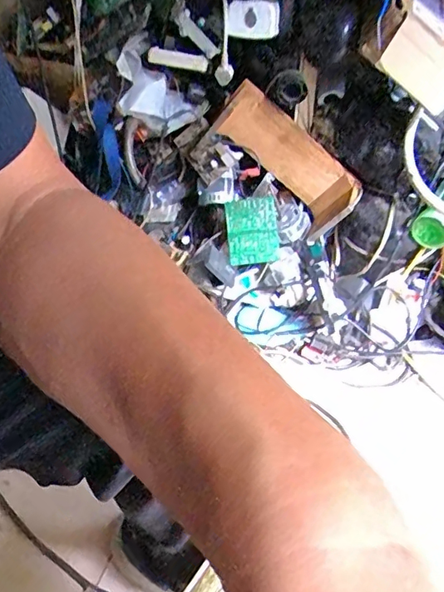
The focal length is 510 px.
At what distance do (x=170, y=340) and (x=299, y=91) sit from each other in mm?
840

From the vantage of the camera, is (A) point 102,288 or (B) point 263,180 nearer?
(A) point 102,288

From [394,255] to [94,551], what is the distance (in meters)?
0.70

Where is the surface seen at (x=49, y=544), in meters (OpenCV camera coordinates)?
(-0.240, 0.345, 0.703)

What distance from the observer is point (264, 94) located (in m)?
0.93

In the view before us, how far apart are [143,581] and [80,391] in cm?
58.0

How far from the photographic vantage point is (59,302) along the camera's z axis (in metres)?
0.21

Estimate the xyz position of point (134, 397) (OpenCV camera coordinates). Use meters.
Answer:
(-0.029, 0.034, 0.169)

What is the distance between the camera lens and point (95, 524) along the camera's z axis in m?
0.71

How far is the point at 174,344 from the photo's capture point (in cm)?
16.7

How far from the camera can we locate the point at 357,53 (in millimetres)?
856

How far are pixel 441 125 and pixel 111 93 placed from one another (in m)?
0.59

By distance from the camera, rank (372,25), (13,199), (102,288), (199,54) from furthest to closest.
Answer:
(199,54)
(372,25)
(13,199)
(102,288)

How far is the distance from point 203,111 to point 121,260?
89.0 cm

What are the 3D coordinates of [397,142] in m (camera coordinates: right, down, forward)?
(0.316, -0.277, 0.921)

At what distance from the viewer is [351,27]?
85.0cm

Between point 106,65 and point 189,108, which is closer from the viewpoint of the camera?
point 106,65

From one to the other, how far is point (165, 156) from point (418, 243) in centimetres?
51.1

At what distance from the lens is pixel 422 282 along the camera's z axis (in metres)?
1.00

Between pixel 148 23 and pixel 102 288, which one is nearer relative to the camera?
pixel 102 288

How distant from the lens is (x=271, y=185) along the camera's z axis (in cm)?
101.6

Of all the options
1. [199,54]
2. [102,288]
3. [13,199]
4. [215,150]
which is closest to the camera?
[102,288]

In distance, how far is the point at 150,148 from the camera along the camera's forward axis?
3.271 ft
